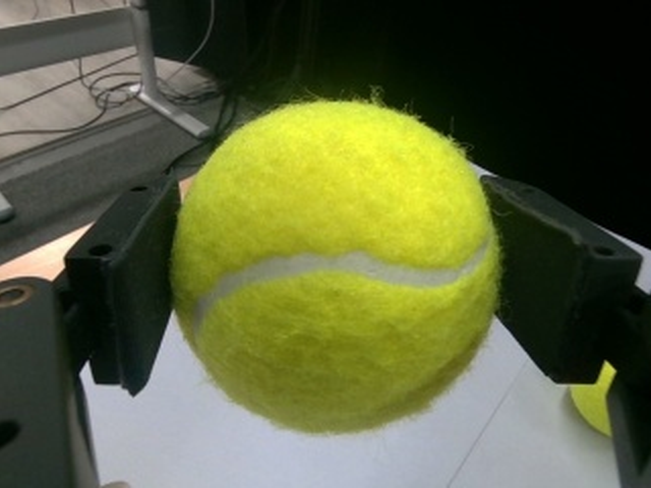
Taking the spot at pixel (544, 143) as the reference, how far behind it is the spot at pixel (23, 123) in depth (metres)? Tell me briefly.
The spot at pixel (23, 123) sits 0.59 m further back.
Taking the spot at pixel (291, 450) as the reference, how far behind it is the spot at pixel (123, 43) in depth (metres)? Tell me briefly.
The spot at pixel (123, 43) sits 1.42 m further back.
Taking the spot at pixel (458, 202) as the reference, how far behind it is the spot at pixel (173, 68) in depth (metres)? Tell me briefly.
The spot at pixel (173, 68) sits 2.10 m further back.
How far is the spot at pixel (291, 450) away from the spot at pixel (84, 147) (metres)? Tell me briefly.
Somewhere around 1.72 m.
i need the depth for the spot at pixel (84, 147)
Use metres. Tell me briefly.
The spot at pixel (84, 147) sits about 1.66 m away.
